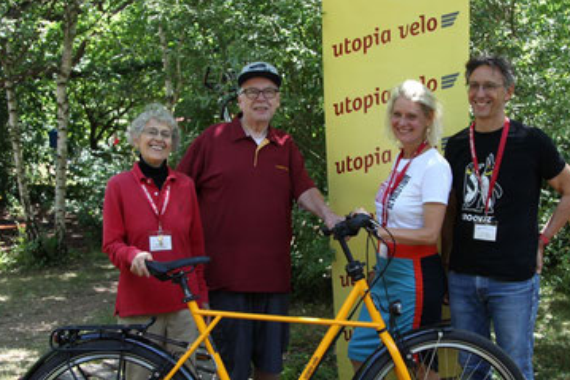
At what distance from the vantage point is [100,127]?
19.2 meters

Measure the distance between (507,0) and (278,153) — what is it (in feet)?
8.22

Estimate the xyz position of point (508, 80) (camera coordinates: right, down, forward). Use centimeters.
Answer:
(95, -46, 341)

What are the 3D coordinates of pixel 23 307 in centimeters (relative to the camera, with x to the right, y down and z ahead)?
(-266, 119, 828)

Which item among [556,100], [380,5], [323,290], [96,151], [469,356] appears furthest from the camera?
[96,151]

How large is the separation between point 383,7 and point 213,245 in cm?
163

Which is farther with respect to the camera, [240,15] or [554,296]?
[554,296]

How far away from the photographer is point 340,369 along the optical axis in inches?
170

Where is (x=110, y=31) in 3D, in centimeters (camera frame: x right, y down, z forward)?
(-281, -256, 1315)

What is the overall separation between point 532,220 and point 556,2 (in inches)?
124

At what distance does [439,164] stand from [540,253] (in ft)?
2.12

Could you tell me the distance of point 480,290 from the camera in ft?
11.3

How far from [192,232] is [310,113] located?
5.29ft

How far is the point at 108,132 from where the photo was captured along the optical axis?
1889 centimetres

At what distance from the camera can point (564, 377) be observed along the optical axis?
5419 mm

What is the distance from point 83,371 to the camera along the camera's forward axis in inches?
128

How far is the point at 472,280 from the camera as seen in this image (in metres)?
3.46

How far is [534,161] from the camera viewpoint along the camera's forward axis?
3.36m

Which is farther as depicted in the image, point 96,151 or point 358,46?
point 96,151

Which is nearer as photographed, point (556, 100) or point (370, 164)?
point (370, 164)

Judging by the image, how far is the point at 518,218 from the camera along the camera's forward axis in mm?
3351

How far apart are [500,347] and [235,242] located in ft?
4.02

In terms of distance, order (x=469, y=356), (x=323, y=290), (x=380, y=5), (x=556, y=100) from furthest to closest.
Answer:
(x=323, y=290), (x=556, y=100), (x=380, y=5), (x=469, y=356)
